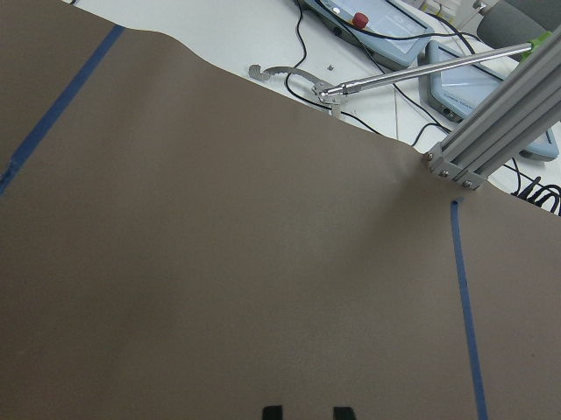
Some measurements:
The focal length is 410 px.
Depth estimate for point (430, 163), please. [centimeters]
47.1
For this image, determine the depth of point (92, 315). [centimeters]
25.6
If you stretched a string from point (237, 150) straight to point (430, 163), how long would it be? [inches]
9.2
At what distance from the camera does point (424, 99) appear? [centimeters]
77.9
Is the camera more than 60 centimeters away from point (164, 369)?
No.
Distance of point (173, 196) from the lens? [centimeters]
32.6
